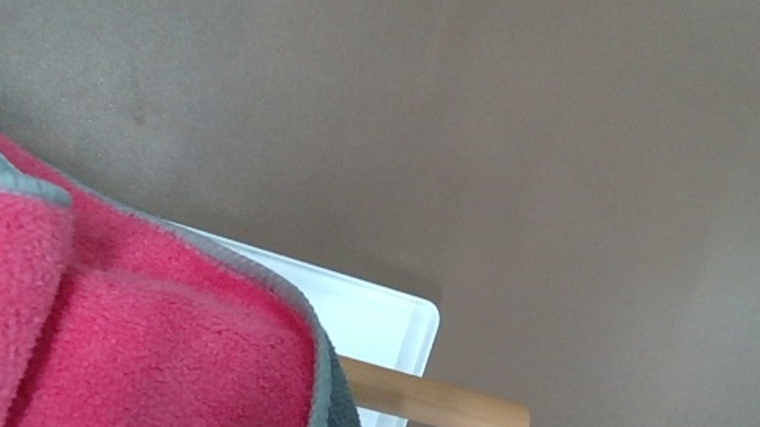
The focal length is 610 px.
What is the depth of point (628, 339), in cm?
34.9
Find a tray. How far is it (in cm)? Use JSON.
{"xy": [365, 319], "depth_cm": 29.8}
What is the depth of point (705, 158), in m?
0.348
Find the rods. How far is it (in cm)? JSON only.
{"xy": [442, 405], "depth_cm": 20.4}
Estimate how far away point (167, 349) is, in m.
0.158
